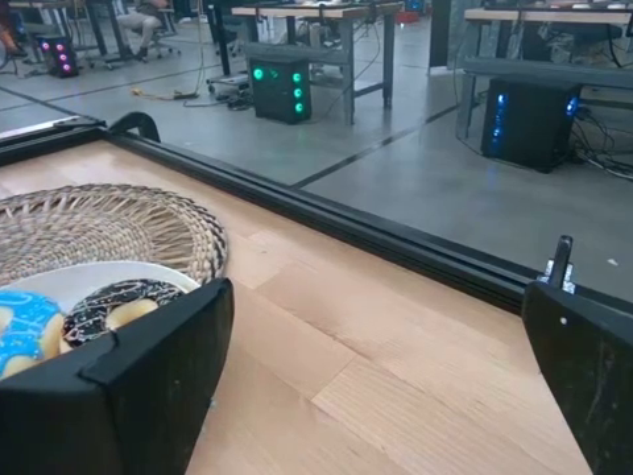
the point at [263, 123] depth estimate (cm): 357.9
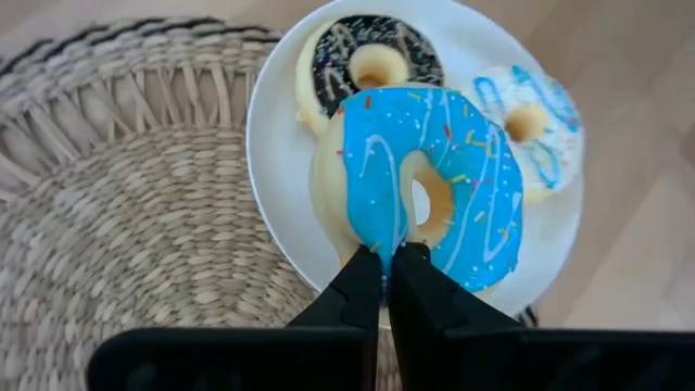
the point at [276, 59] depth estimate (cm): 17.7
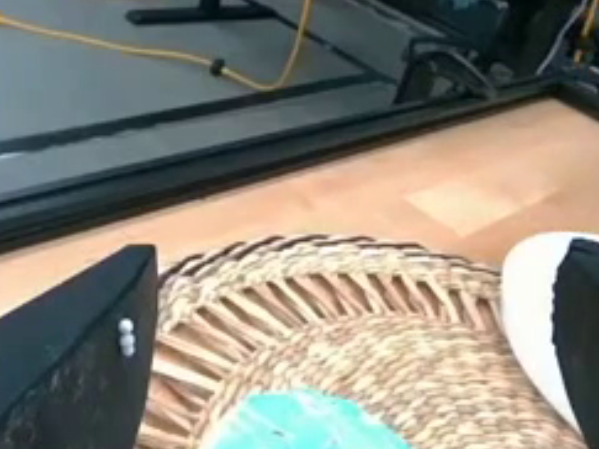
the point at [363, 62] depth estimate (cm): 298.4
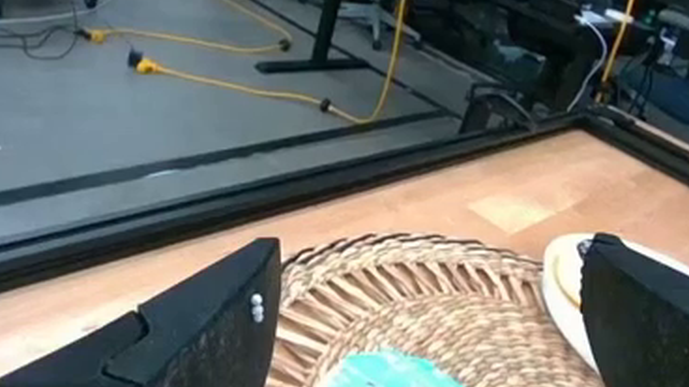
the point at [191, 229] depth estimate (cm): 38.3
